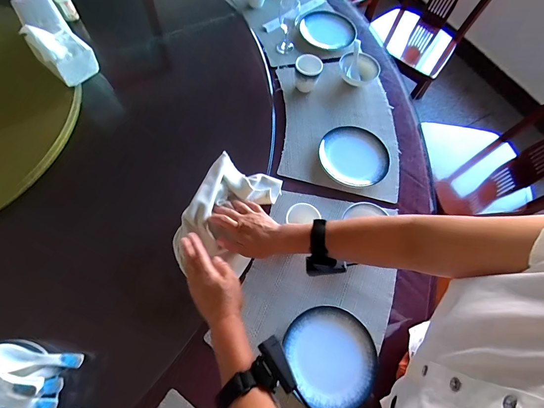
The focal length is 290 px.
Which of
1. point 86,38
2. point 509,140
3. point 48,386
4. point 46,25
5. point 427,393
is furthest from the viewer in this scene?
point 509,140

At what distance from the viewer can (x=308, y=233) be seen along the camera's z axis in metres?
0.498

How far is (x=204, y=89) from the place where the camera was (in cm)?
89.9

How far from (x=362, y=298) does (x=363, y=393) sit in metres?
0.167

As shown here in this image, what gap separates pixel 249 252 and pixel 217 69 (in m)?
0.622

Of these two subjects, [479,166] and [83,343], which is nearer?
[83,343]

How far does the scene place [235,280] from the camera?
19.48 inches

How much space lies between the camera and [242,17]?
925mm

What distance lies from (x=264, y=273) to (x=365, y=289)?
215mm

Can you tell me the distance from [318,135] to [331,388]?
1.890ft

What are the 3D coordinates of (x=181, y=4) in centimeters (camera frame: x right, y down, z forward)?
(-38.9, -85.4, 126.0)

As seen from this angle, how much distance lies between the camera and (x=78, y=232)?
779 mm

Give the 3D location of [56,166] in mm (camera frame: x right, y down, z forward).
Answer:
(-540, -94, 737)

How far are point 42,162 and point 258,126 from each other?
54.1cm

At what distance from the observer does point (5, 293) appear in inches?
26.97

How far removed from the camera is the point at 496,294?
0.901ft

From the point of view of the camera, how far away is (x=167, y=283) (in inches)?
33.90

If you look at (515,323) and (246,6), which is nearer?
(515,323)

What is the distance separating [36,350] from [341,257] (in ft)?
1.764

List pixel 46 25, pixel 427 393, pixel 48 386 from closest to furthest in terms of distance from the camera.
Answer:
pixel 427 393
pixel 48 386
pixel 46 25

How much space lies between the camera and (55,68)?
2.280ft

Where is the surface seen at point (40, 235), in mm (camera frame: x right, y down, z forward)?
(-581, 80, 739)

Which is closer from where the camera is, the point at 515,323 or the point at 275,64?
the point at 515,323
